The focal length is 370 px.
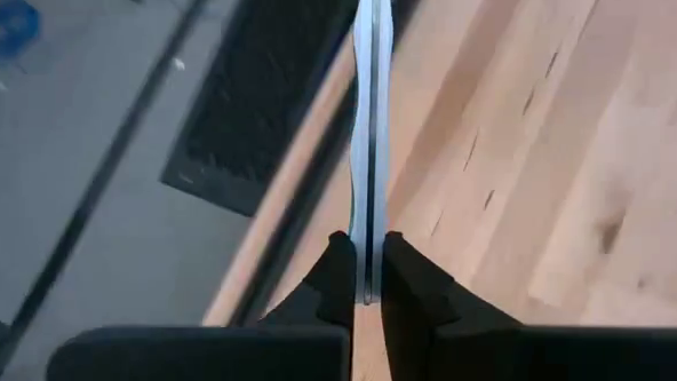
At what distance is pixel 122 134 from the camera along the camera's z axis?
147.7 cm

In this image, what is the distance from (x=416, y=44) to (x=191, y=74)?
4.491 ft

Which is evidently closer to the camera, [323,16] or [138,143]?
[323,16]

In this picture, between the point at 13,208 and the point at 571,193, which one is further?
the point at 13,208

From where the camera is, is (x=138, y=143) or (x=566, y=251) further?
(x=138, y=143)

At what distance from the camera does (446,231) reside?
1.020ft

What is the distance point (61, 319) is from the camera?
139.5cm

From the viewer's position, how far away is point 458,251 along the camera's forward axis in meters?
0.308

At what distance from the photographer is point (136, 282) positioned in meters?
1.382

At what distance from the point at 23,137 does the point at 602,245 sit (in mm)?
1983

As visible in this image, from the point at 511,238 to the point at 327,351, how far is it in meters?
0.307

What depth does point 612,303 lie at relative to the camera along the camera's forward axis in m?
0.291

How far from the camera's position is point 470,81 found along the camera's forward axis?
0.327 m

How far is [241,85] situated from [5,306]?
1.454 metres

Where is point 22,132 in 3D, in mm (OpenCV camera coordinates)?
(-1334, -246, 1527)

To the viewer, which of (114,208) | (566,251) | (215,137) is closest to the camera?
(566,251)

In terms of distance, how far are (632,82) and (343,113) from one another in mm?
247

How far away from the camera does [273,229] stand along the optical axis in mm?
311

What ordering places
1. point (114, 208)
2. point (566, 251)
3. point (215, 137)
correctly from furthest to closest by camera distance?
point (114, 208) > point (215, 137) > point (566, 251)

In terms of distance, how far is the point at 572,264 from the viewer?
11.72 inches

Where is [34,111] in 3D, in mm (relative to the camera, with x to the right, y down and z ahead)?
(-1287, -335, 1535)

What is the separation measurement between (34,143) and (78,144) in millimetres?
203

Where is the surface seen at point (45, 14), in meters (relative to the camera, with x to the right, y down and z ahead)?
(-1.294, -0.777, 1.597)
